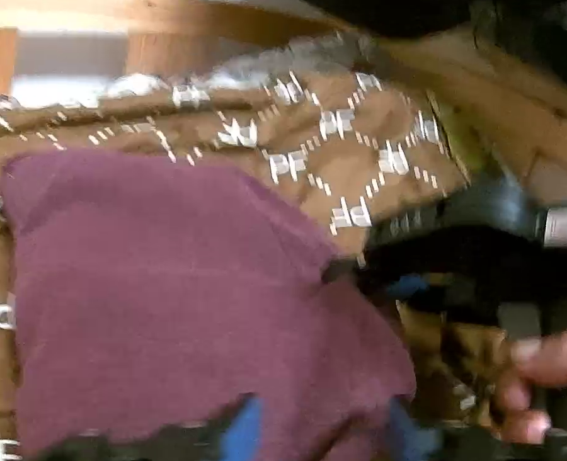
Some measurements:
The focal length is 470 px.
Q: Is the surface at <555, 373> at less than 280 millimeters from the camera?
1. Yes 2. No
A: 1
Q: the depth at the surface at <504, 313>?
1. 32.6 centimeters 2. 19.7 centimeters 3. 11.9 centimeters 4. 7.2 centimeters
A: 2
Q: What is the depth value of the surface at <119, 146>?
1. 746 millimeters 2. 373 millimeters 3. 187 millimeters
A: 2
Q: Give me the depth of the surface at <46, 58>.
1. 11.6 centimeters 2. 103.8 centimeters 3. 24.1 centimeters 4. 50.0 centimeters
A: 4
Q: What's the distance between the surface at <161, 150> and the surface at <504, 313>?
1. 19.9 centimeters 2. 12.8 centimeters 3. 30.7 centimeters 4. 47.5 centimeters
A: 3
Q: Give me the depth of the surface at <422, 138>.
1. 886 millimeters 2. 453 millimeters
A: 2
